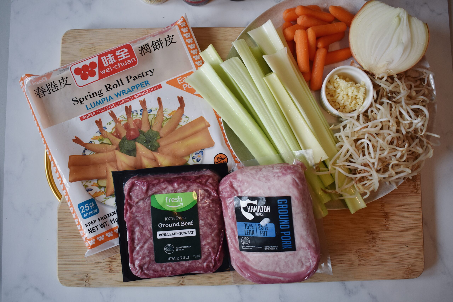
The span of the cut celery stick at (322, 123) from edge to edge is 2.4 cm.
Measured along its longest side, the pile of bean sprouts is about 19.6 cm.
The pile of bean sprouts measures 12.5 cm across.
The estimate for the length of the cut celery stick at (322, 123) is 27.7 cm.
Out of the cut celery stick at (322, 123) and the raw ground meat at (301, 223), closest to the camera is the raw ground meat.
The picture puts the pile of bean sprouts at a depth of 42.9 cm.
